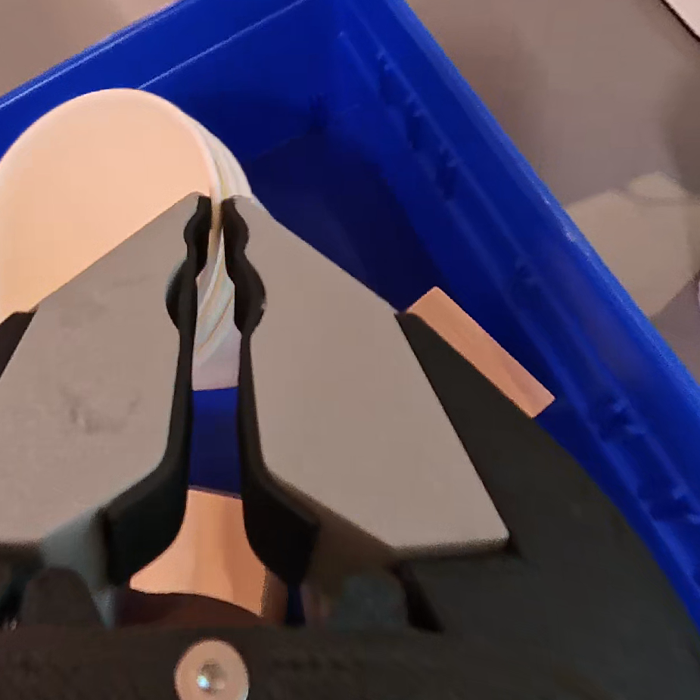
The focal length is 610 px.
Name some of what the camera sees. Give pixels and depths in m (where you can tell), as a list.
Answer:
- blue bin [473,161]: 0.198 m
- wooden cube [478,356]

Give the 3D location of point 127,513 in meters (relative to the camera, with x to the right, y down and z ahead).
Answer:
(-0.026, 0.018, 0.068)

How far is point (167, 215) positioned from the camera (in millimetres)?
112

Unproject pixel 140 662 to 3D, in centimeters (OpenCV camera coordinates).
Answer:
(-1.8, 2.5, 5.3)

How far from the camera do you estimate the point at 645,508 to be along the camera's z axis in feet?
0.681

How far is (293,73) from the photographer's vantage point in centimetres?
26.0

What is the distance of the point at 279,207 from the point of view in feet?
0.961

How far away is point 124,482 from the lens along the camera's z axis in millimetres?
68

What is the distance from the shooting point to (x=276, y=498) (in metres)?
0.073

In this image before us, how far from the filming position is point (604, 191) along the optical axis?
0.927ft

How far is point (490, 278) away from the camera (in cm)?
23.0
